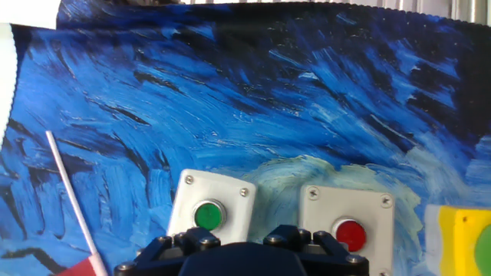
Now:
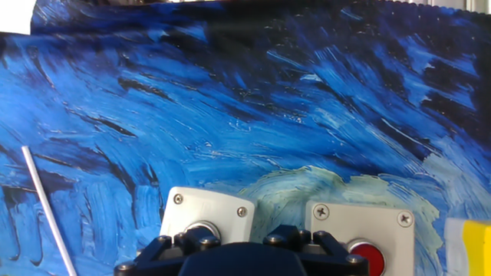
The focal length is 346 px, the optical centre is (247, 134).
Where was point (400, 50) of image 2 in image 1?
[390, 53]
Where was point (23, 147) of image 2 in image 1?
[47, 132]
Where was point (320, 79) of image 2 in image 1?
[316, 77]
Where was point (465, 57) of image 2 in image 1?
[448, 60]
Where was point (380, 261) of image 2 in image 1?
[362, 235]
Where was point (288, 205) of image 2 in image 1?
[286, 190]
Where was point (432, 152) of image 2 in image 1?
[415, 146]
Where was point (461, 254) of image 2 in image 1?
[436, 235]
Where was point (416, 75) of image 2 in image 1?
[404, 76]
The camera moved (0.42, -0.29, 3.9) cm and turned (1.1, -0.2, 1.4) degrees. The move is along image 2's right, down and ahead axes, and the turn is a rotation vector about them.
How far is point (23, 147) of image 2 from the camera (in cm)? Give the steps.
Same point in image 1: (47, 132)
Lens distortion: small
With the camera's turn undone = (47, 132) rotated by (-1.1, 0.2, -1.4) degrees = (49, 144)
Parallax in x = 49 - 23 = 26 px
Pixels from centre = 49 - 247 = -198 px
Depth = (focal length * move right - pixels from centre * move ahead) / parallax = (346 * 0.42 - (-198) * 3.9) / 26 = (145.32 - (-772.2)) / 26 = 917.52 / 26 = 35.3 cm
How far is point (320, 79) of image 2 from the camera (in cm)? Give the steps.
Same point in image 1: (316, 77)
Lens distortion: small
With the camera's turn undone = (316, 77) rotated by (-1.1, 0.2, -1.4) degrees = (316, 82)
Parallax in x = 316 - 320 = -4 px, too small to triangulate
Depth by eye ~ 35.6 cm
